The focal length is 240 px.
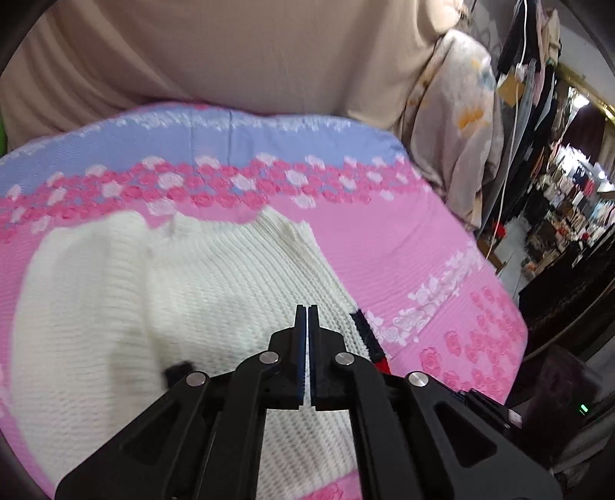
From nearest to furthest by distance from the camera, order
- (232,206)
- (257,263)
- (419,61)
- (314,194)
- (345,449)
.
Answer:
(345,449)
(257,263)
(232,206)
(314,194)
(419,61)

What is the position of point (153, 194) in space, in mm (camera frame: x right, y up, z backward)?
(-186, 69, -241)

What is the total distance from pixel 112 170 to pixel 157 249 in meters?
0.187

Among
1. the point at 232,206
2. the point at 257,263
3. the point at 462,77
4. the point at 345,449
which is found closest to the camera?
the point at 345,449

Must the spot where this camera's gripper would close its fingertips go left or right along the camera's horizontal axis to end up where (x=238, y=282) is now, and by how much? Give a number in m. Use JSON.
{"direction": "left", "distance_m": 0.051}

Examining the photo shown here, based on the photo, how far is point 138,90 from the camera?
330mm

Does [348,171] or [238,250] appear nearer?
[238,250]

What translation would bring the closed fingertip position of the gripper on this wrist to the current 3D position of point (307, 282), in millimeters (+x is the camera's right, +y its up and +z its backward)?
(1, 9, -59)

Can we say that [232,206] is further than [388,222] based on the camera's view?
No

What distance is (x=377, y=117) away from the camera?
60.2 centimetres

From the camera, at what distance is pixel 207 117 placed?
39.3cm

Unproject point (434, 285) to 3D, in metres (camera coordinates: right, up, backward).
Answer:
(0.187, -0.049, -0.306)

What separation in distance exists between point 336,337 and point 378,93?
0.683 m

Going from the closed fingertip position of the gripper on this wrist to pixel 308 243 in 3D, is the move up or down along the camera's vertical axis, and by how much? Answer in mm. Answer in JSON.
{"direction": "up", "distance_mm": 42}

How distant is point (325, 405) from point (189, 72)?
0.555 meters

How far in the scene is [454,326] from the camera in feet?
0.875

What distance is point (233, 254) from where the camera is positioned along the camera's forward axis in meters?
0.197

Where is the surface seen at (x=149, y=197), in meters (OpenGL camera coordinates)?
(-0.187, 0.064, -0.236)

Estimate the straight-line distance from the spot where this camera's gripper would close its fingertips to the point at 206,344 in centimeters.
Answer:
6.9

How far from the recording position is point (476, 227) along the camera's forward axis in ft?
2.079

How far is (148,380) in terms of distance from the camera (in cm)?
10.1

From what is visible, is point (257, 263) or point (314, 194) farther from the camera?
point (314, 194)

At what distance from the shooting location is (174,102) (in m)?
0.388

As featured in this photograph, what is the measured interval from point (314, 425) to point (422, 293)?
22.7cm

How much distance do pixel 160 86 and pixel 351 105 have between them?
48.0 centimetres

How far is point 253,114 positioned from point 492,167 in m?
0.714

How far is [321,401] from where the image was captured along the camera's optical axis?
0.210 ft
